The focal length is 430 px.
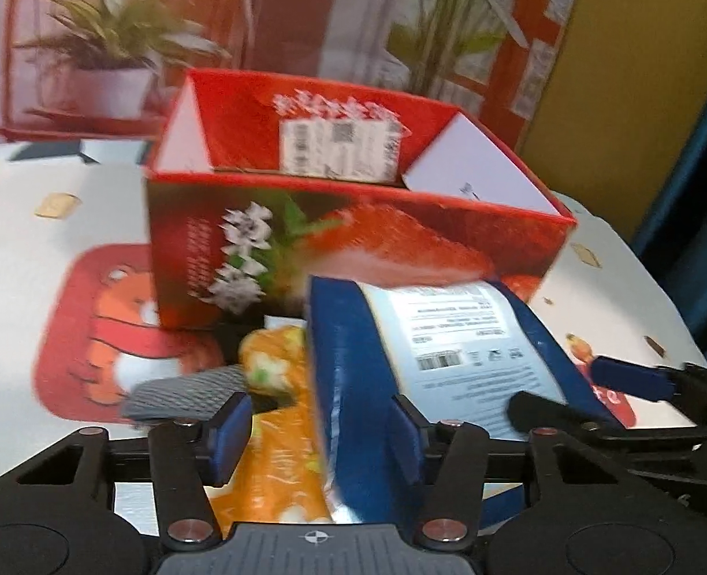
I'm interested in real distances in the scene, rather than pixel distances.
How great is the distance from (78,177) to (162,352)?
0.882 ft

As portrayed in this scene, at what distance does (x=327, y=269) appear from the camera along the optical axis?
27.3 cm

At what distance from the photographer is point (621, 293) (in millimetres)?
473

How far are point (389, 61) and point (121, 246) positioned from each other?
47.7cm

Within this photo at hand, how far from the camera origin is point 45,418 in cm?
20.8

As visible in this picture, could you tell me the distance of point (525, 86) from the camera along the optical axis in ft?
2.100

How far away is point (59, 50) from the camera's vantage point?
0.457 m

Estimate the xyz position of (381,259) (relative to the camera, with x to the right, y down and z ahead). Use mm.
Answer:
(18, -18, 275)

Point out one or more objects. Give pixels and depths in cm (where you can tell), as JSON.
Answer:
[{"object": "blue pouch", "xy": [360, 402]}, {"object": "red box", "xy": [354, 252], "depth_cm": 26.8}]

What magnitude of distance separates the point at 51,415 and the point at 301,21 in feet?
1.869

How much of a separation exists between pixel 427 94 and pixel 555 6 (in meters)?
0.280

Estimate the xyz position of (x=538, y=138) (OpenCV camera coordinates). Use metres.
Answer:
(0.342, -0.271, 0.704)

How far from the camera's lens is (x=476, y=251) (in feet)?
0.949

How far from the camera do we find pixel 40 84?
0.482m

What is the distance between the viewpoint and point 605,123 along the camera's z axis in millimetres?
654

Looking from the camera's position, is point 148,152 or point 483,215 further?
point 148,152

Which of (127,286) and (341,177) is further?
(341,177)

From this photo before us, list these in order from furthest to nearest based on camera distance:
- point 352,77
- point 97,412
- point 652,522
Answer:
point 352,77 → point 97,412 → point 652,522
